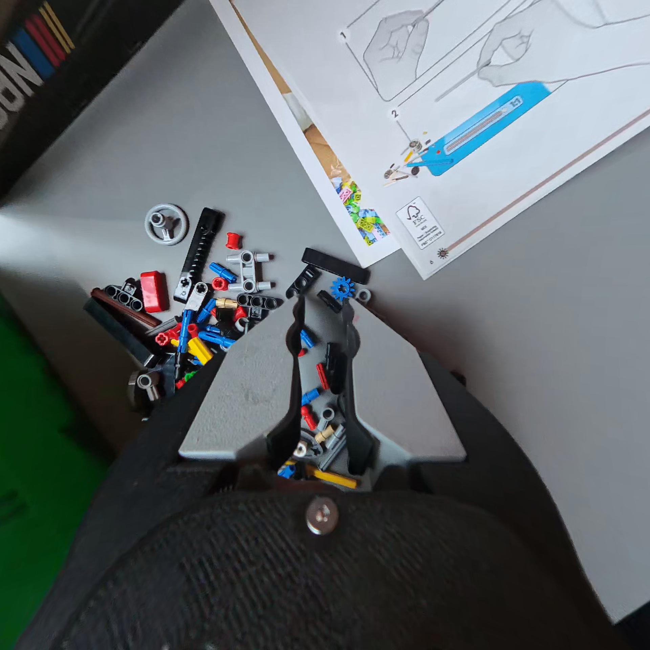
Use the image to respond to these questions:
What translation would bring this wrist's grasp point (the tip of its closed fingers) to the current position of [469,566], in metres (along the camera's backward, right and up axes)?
(0.108, 0.024, -0.054)

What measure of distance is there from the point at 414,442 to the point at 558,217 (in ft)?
0.573

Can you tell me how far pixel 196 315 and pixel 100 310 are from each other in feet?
0.168

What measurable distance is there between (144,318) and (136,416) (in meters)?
0.060

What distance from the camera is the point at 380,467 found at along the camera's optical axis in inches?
2.80

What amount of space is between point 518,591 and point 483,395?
14.1 centimetres

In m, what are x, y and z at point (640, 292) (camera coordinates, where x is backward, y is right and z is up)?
(-0.162, 0.188, 0.019)

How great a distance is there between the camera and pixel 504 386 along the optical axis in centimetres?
16.5

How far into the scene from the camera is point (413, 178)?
0.158 metres

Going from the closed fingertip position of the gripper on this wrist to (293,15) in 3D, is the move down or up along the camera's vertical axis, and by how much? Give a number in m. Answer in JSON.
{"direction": "up", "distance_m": 0.158}

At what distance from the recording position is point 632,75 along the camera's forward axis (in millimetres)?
140

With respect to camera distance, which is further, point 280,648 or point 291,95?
point 291,95

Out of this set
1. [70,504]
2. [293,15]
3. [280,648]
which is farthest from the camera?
[293,15]

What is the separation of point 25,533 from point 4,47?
0.203m

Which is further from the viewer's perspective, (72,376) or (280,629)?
(72,376)

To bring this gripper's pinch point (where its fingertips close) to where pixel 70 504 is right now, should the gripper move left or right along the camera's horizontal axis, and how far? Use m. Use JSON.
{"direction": "left", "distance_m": 0.118}

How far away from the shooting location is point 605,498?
0.552 feet

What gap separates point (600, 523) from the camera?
16.9 cm

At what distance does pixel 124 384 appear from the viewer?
16.3 cm

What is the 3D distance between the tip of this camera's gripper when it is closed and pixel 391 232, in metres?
0.056

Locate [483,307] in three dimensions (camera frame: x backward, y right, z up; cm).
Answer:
(-16.3, 9.5, 1.0)

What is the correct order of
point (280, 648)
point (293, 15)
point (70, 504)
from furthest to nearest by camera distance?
point (293, 15)
point (70, 504)
point (280, 648)

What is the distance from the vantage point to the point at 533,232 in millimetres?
161

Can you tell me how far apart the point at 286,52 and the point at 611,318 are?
0.803 ft

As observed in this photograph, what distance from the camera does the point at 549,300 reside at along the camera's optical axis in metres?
0.163

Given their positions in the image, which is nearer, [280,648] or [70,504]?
[280,648]

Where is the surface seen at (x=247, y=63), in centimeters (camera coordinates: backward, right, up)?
(-15.5, -4.4, 14.8)
